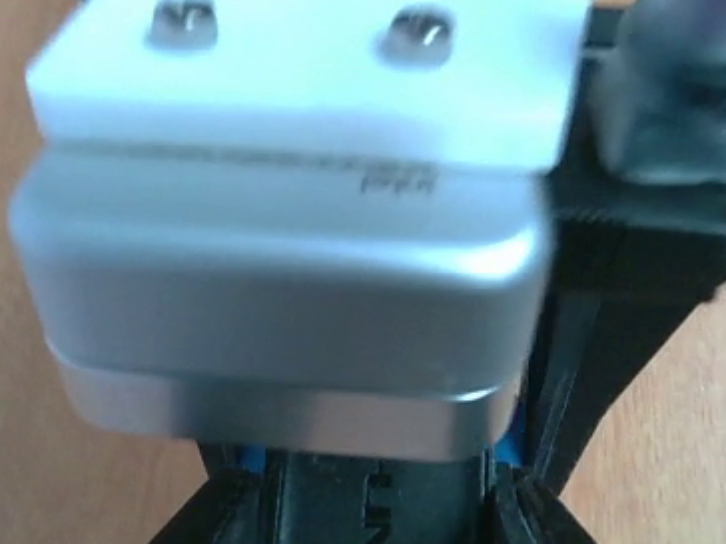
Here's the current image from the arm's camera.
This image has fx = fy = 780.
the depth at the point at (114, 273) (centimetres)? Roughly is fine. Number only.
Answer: 6
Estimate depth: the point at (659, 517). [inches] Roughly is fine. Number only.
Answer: 9
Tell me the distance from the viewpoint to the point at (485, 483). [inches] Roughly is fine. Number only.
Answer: 3
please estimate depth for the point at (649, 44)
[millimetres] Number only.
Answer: 60
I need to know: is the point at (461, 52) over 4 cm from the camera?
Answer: yes
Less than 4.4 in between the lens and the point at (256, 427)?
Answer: yes
